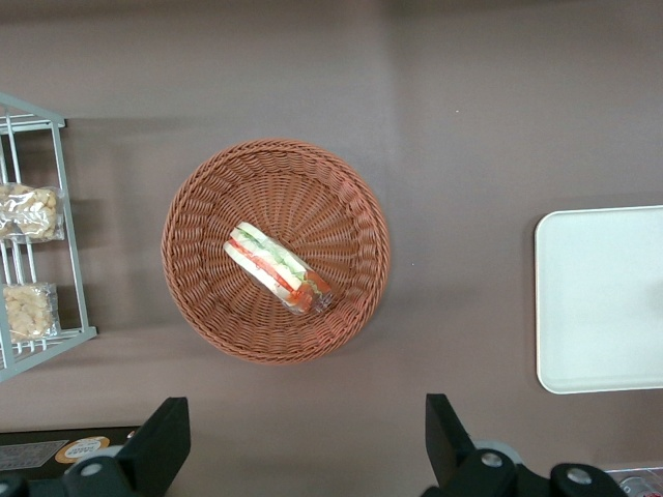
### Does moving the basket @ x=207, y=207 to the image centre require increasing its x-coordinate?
yes

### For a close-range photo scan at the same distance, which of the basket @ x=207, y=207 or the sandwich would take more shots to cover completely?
the basket

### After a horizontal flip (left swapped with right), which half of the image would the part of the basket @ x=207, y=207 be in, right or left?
right

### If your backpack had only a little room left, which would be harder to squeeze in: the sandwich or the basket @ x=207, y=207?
the basket

